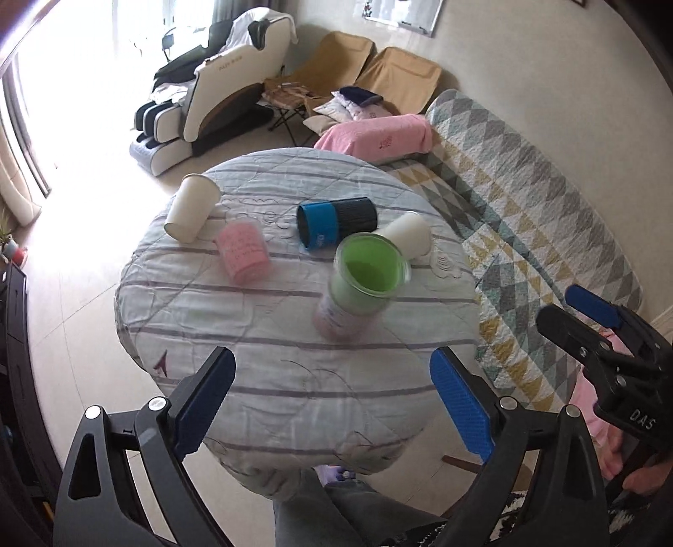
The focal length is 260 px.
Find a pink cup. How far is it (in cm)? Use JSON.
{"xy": [242, 245], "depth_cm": 30.0}
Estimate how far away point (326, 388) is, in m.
0.28
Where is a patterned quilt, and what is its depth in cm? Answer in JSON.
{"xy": [531, 236], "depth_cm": 94.7}
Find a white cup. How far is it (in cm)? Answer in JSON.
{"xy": [197, 196], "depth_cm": 32.7}
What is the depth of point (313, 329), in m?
0.32
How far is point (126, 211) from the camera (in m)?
1.22
